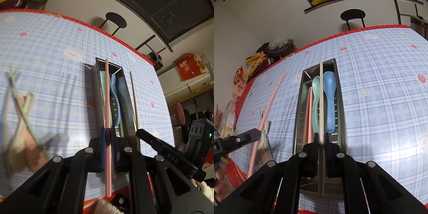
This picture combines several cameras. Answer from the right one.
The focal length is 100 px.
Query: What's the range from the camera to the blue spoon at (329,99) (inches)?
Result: 8.2 in
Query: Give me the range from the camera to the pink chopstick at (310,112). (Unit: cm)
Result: 21.9 cm
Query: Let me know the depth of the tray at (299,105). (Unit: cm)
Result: 21.1 cm
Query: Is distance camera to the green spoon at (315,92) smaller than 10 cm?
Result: no
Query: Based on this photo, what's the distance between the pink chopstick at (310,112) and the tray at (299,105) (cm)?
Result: 2.9 cm
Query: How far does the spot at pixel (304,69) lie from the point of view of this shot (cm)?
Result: 35.0 cm
